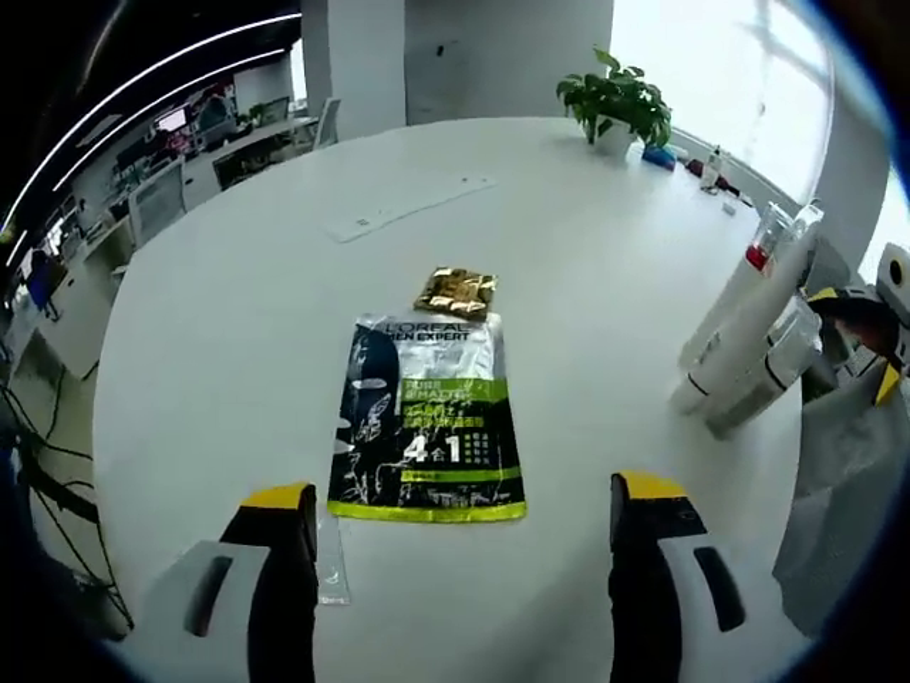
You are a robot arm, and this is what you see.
true width of the small gold sachet - 0.061 meters
depth order the flat white strip vs the small gold sachet - farther - the flat white strip
the white round table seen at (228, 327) depth (from camera) - 0.243 meters
d(the flat white strip seen at (404, 207), the small gold sachet seen at (457, 290)) - 0.198 meters
